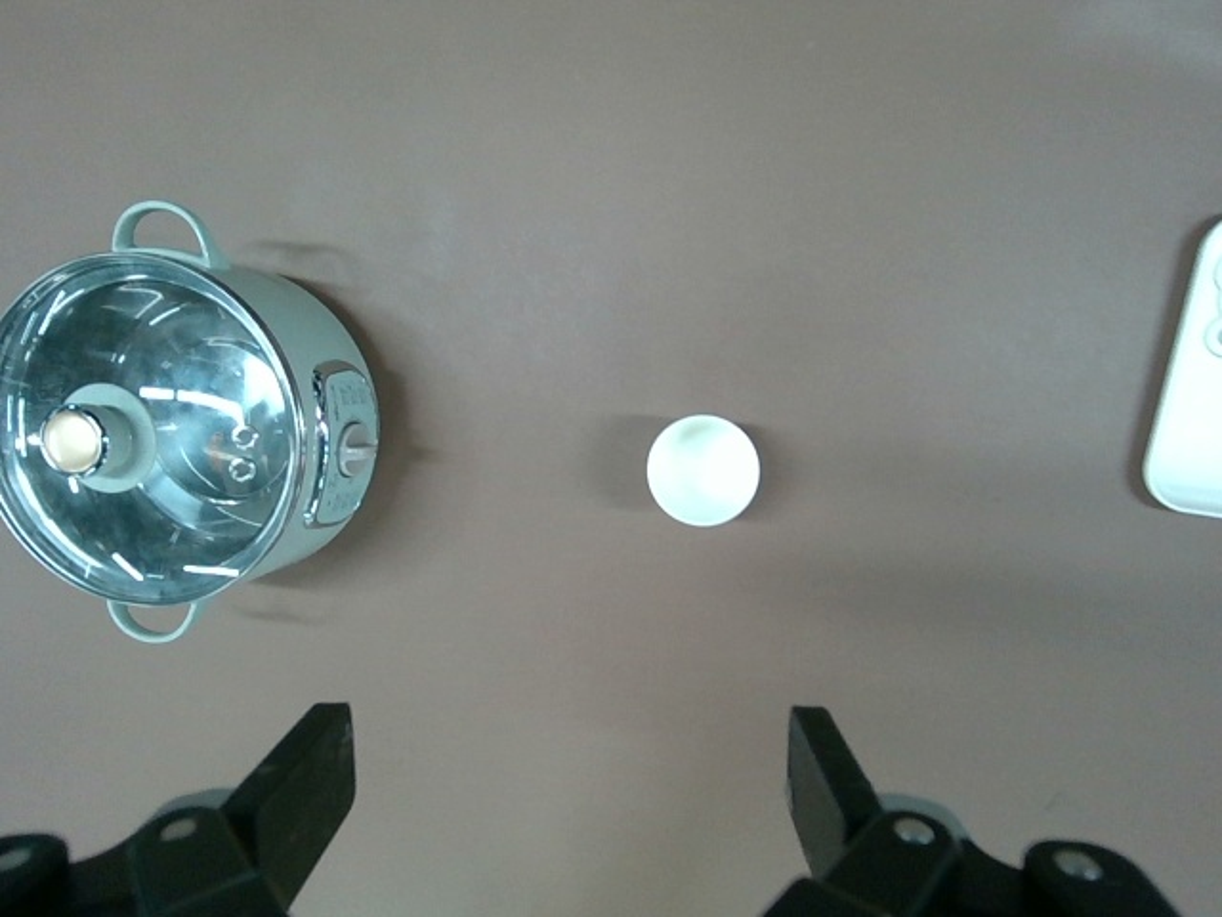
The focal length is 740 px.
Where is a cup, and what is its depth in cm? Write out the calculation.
Location: (703, 470)
Endpoints: (646, 470), (760, 470)
Apparent size = 760 - 646 = 114 px
Real size ~ 7.9 cm
Depth = focal length * real size / apparent size = 740 * 7.9 / 114 = 51.3 cm
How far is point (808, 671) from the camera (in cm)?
60.8
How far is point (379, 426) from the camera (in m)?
0.58
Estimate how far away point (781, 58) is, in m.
0.55
